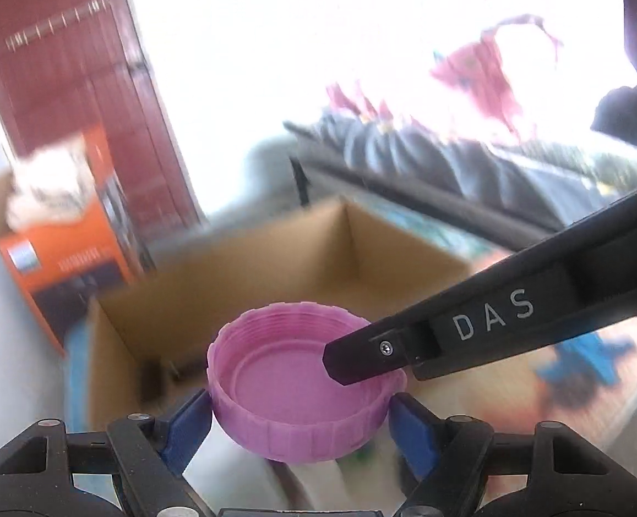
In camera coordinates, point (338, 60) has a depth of 7 ft.
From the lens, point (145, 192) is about 6 ft away.
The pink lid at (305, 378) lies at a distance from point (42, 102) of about 7 ft.
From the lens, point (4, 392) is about 3 ft away.
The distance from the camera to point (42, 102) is 5 ft.
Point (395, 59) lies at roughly 7 ft from the camera.
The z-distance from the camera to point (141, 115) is 6 ft.
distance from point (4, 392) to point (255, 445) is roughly 4 ft
